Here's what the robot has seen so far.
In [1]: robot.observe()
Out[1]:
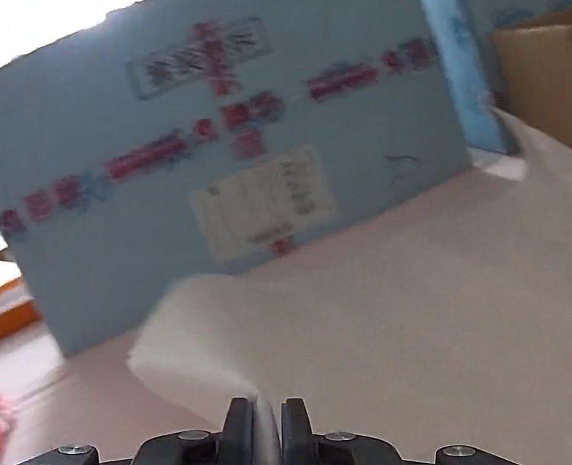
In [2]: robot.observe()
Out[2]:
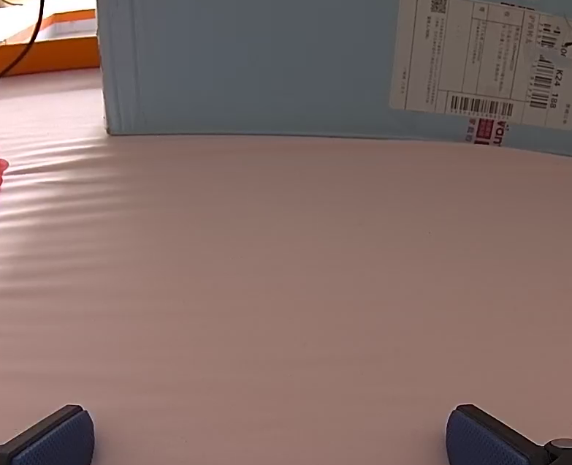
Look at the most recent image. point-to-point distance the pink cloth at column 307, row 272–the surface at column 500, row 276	8 cm
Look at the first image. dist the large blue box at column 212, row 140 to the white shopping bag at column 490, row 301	29 cm
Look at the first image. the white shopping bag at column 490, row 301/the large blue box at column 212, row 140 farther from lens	The large blue box
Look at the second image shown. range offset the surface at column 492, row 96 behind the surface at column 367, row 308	12 cm
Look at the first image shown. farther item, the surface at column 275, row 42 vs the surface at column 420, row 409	The surface at column 275, row 42
